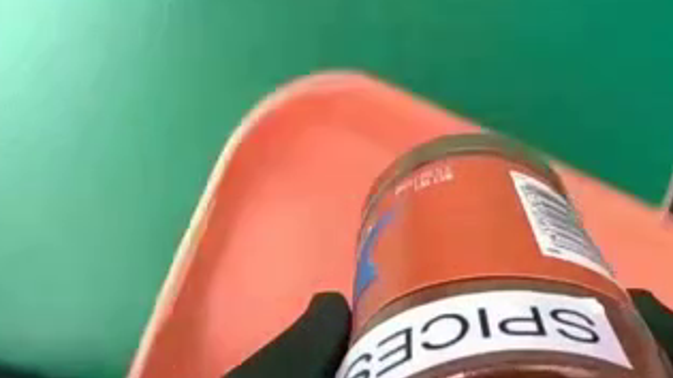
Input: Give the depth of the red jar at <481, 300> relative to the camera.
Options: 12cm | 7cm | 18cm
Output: 7cm
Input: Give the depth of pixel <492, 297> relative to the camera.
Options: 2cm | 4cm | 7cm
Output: 7cm
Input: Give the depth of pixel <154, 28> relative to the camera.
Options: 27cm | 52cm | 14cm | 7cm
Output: 27cm
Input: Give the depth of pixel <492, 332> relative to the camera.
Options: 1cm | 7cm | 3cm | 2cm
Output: 7cm
